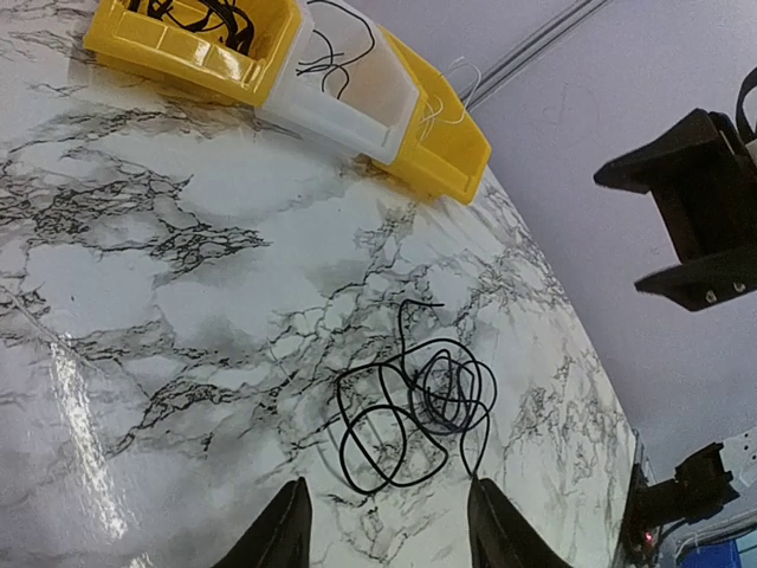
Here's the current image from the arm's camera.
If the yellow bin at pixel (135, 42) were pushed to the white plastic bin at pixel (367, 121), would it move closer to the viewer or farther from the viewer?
farther
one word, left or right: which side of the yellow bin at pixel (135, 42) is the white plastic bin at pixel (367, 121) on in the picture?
right
